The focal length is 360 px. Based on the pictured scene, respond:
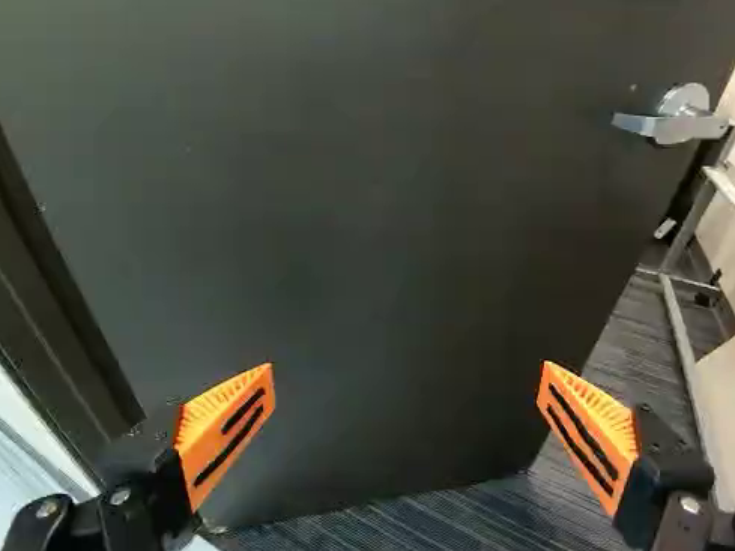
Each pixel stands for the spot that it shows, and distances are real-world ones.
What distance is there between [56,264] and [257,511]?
733 millimetres

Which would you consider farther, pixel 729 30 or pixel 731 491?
pixel 731 491

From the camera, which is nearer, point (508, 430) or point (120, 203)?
point (120, 203)

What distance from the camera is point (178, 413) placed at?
137 mm

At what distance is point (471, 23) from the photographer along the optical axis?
39.4 cm

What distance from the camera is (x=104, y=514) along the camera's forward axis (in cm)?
10.1

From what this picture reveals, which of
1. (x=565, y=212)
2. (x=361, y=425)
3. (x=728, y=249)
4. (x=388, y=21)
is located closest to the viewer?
(x=388, y=21)

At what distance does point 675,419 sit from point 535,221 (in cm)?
117.4

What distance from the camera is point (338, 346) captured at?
24.52 inches

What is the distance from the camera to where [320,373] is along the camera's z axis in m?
0.651

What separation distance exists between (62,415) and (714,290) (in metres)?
2.451

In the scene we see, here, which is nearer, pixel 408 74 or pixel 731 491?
pixel 408 74

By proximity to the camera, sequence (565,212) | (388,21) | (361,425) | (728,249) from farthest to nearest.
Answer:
(728,249), (361,425), (565,212), (388,21)

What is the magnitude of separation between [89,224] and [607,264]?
0.782 meters

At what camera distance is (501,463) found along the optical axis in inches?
38.00

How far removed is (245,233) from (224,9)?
0.786 ft

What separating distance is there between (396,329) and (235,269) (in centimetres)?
27.5

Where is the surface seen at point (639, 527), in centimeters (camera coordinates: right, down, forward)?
(8.5, 7.9, 10.0)

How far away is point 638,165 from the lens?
0.510 meters

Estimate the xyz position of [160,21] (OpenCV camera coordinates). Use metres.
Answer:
(-0.198, -0.243, 0.365)

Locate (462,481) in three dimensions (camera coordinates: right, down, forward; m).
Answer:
(0.272, 0.594, 0.985)

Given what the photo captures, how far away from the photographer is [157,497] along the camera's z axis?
11.0 centimetres

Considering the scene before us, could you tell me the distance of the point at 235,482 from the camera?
0.808 metres
